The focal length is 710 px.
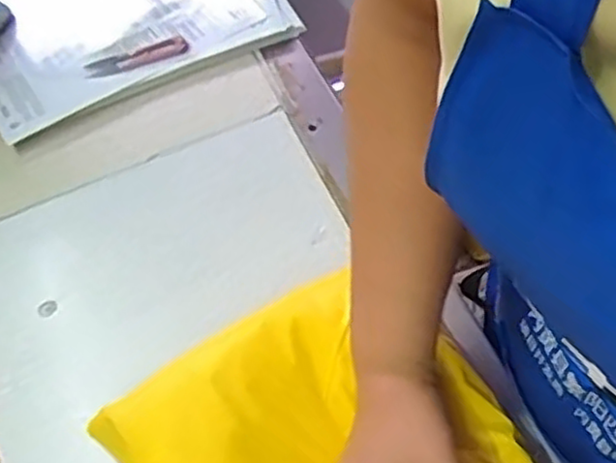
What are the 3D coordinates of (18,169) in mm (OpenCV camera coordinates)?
(-261, -54, 706)

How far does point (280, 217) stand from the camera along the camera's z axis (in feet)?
2.024

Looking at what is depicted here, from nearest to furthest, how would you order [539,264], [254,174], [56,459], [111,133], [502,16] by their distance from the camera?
[502,16] < [539,264] < [56,459] < [254,174] < [111,133]

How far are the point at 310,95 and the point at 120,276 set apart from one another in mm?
252

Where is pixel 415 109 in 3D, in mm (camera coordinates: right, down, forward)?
(58, -64, 378)

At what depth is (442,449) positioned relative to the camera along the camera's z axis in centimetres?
36.0

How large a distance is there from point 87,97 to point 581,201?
62.1cm

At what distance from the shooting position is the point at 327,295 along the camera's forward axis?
50.5cm

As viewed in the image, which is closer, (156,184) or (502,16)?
(502,16)

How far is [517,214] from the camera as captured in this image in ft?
0.781

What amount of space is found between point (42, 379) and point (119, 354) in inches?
2.26

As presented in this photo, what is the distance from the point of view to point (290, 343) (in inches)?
18.56

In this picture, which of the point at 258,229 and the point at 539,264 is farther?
the point at 258,229

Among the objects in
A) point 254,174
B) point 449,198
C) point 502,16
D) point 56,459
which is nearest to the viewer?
point 502,16

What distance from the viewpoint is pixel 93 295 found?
60.4 centimetres

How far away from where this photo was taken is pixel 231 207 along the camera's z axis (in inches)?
24.94

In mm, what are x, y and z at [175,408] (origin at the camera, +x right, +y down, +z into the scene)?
(-81, 111, 455)

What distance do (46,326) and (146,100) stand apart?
10.28 inches

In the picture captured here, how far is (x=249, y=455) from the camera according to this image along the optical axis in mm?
426

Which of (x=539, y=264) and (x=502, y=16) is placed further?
(x=539, y=264)

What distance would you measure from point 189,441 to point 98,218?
0.280 metres

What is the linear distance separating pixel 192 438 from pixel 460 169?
261mm

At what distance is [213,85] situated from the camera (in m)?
0.752
